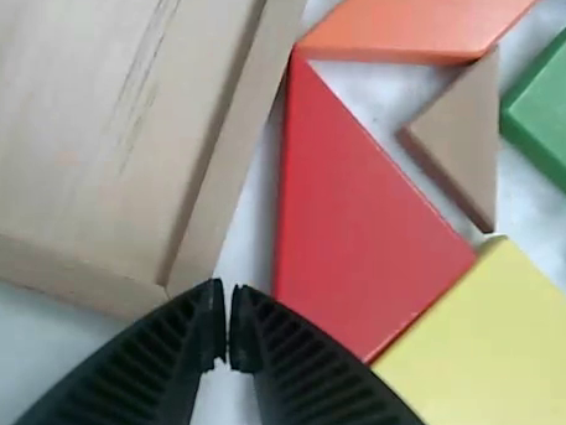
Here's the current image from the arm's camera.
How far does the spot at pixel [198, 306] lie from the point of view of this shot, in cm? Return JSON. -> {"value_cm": 11.2}
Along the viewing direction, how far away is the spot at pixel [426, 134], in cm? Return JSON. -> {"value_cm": 13.9}
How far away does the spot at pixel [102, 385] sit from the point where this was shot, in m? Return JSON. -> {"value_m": 0.093}
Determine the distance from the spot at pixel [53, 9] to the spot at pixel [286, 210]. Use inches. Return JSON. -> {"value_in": 2.8}
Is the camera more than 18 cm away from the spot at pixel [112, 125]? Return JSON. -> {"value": false}
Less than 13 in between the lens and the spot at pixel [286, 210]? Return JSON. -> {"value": true}
